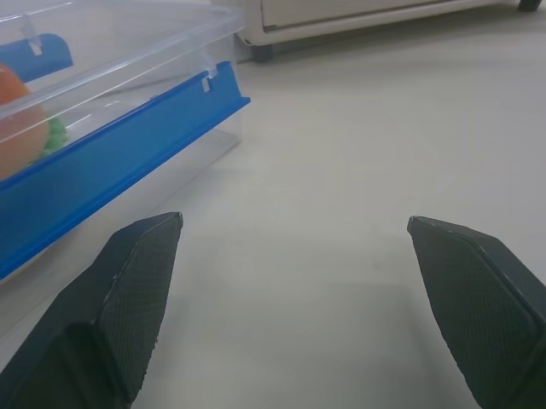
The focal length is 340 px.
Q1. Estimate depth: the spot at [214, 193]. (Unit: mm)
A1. That's 160 millimeters.

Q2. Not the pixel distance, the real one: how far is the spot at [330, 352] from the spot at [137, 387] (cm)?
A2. It comes to 5.2 centimeters.

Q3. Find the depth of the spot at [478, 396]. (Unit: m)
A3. About 0.068 meters.

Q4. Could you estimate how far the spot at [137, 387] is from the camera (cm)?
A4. Close to 6.7 centimeters.

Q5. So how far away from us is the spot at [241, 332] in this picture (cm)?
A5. It's about 10.4 centimeters away.

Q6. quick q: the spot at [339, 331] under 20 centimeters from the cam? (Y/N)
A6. Y

